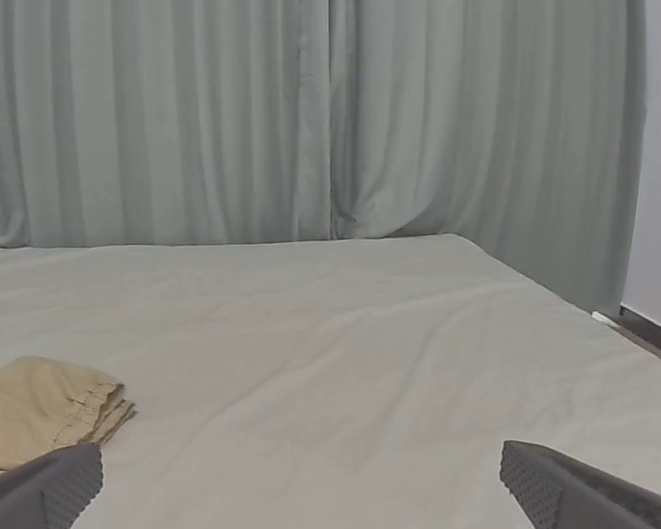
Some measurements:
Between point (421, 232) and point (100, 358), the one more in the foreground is point (100, 358).
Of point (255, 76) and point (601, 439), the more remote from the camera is point (255, 76).
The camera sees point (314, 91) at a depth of 1.31 m.
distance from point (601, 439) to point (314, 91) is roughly 1.19 m
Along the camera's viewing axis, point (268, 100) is 1.36 m out.
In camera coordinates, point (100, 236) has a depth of 1.39 m.
